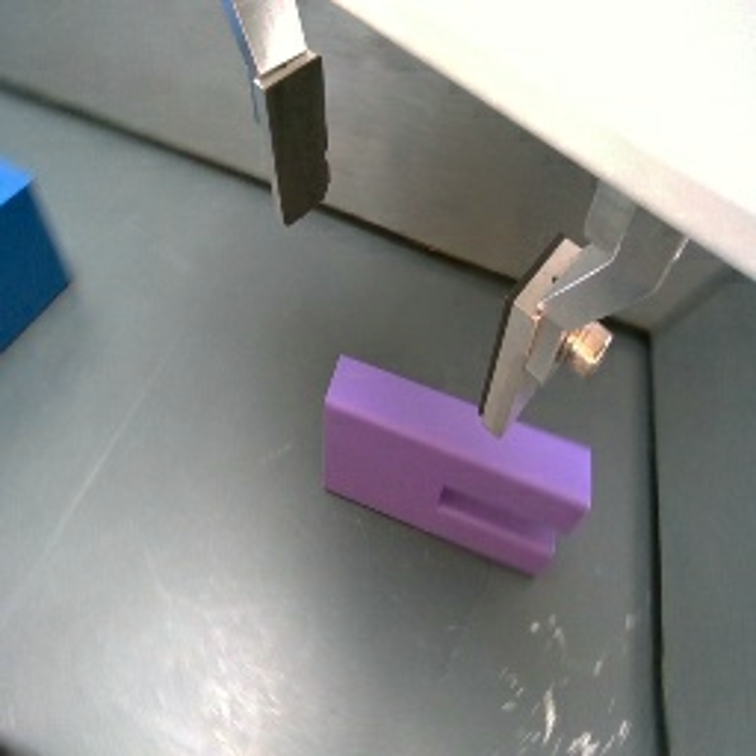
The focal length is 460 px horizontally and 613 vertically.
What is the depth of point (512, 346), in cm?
11.6
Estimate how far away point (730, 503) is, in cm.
19.6
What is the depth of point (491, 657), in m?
0.185
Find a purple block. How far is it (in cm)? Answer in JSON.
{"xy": [423, 459], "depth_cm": 17.4}
